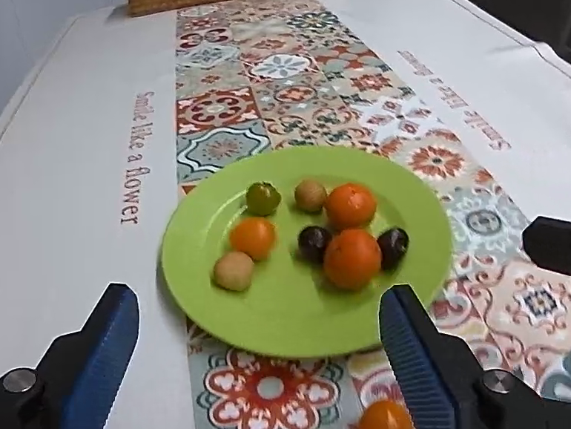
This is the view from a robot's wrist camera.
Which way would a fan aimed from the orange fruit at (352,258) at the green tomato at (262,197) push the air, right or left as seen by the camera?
Left.

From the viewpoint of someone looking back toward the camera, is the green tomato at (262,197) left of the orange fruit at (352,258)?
No.

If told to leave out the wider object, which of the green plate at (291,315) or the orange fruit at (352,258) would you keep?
The orange fruit.

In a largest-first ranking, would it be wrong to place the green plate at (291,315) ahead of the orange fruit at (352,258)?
No.

